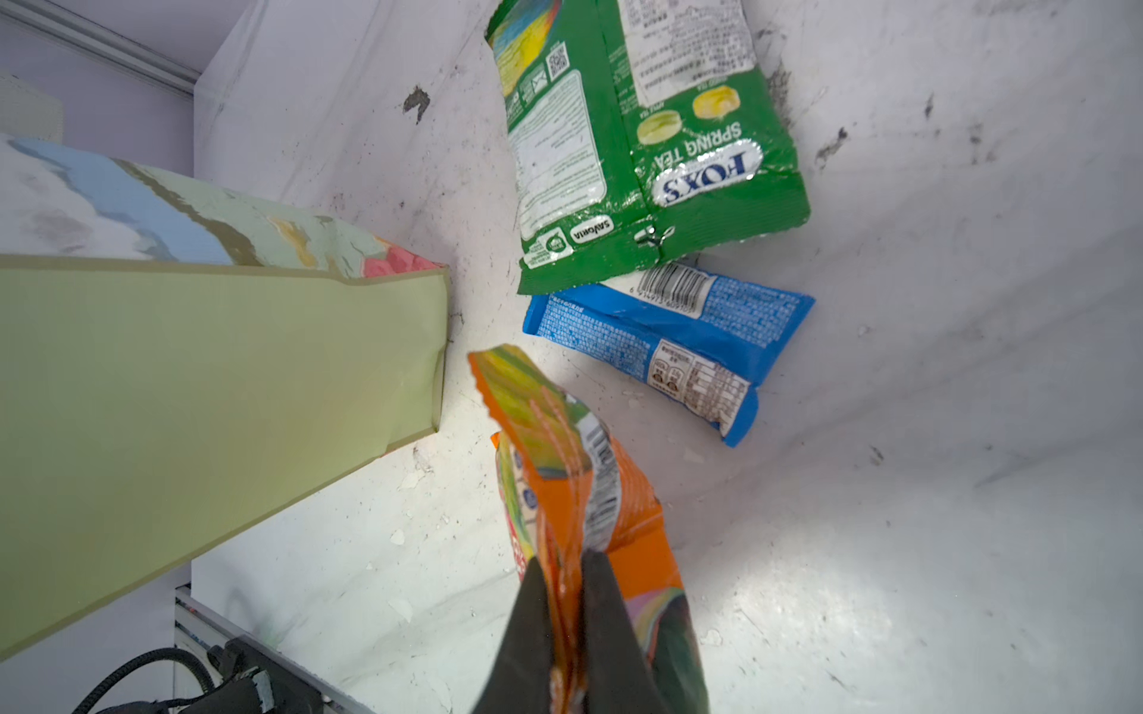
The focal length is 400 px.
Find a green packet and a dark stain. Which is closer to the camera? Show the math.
Green packet: at (652, 147), depth ≈ 16.9 cm
Dark stain: at (418, 100), depth ≈ 30.7 cm
Depths: 16.9 < 30.7
Closer to the camera: green packet
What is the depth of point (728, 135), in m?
0.158
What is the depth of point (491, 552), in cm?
24.8
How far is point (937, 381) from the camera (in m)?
0.139
